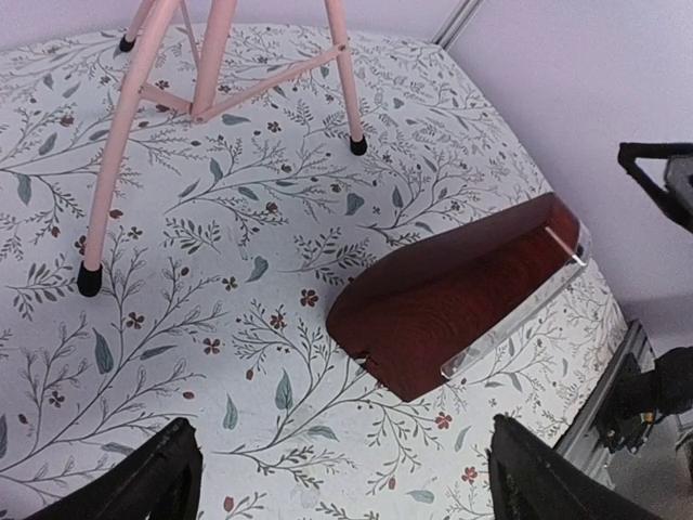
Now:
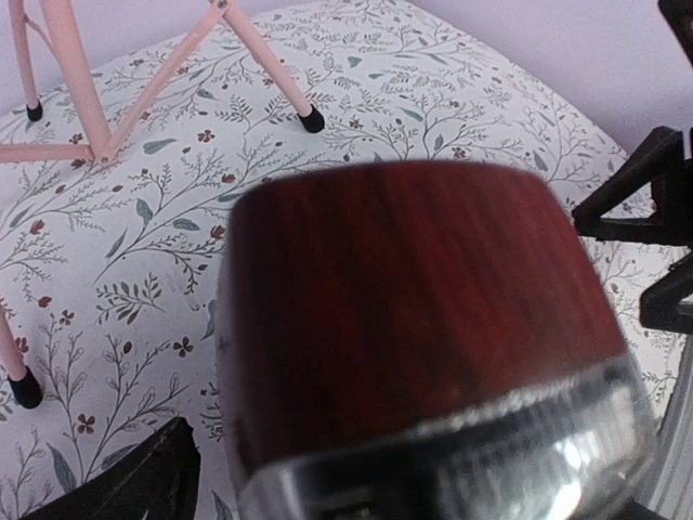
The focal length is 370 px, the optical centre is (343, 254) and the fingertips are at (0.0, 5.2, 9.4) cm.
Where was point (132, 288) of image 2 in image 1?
[197, 228]
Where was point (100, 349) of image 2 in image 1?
[160, 266]
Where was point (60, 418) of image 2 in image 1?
[111, 311]
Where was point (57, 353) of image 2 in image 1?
[121, 259]
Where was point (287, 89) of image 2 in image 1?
[352, 116]
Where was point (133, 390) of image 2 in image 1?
[183, 304]
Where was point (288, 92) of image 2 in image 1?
[352, 119]
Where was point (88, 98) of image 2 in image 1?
[213, 71]
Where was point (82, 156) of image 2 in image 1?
[175, 106]
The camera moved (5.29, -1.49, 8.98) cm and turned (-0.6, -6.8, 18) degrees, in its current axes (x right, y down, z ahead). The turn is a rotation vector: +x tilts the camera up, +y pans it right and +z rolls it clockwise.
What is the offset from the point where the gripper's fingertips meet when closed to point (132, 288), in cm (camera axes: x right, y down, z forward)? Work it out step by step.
Same point in image 1: (197, 228)
Lens distortion: too large to triangulate
Depth by eye ≈ 22.4 cm
Right of the camera ≈ -14.4 cm
Down from the camera ≈ 2.3 cm
From the fingertips = (right, down, depth) - fingertips = (-14.4, 2.3, 22.4) - (0.0, 5.2, 9.4) = (-14.4, -2.9, 13.0) cm
Between the fingers? no
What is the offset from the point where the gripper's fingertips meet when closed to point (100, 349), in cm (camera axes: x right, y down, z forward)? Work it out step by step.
Same point in image 1: (160, 266)
Lens distortion: too large to triangulate
Depth by eye ≈ 19.8 cm
Right of the camera ≈ -15.7 cm
Down from the camera ≈ 6.1 cm
From the fingertips = (right, down, depth) - fingertips = (-15.7, 6.1, 19.8) - (0.0, 5.2, 9.4) = (-15.7, 0.9, 10.4) cm
Between the fingers? no
